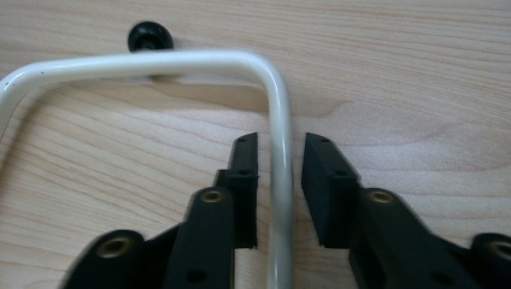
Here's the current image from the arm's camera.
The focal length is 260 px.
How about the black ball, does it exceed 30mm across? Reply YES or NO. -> NO.
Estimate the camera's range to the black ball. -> Approx. 133mm.
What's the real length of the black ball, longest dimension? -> Approx. 21mm.
